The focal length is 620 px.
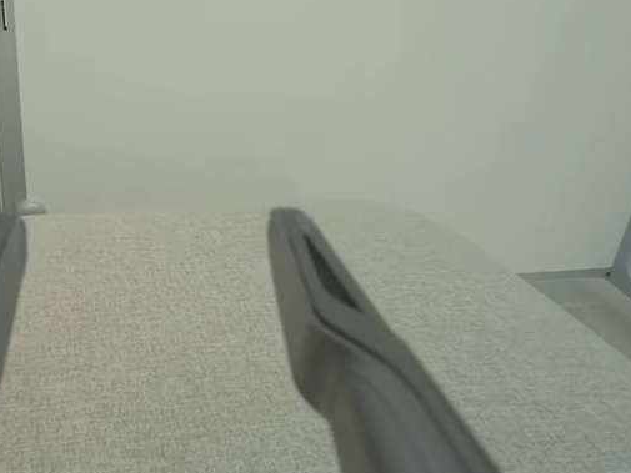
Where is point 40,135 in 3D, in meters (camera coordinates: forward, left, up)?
(0.729, 0.340, 0.127)

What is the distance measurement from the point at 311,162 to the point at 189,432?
62.1 centimetres

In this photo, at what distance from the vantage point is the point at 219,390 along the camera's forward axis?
0.329 m

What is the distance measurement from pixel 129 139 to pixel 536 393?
56.1cm

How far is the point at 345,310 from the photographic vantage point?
91 millimetres

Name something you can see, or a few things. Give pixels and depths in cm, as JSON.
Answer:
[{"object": "grey cushion", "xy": [149, 431], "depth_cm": 29.6}]

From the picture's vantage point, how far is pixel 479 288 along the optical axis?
485mm

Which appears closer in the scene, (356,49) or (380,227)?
(380,227)

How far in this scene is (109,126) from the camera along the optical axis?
0.756 m

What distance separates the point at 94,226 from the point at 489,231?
0.714m

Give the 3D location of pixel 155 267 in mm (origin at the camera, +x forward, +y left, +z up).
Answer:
(423, 107, -23)

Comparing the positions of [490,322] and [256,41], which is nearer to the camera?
[490,322]

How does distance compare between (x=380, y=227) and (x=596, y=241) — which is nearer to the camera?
(x=380, y=227)

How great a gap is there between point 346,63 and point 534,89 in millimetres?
279

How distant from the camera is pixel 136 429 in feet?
0.963

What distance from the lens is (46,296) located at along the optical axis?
0.367 metres

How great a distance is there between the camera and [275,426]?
1.044 ft

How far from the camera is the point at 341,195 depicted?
92.9 centimetres
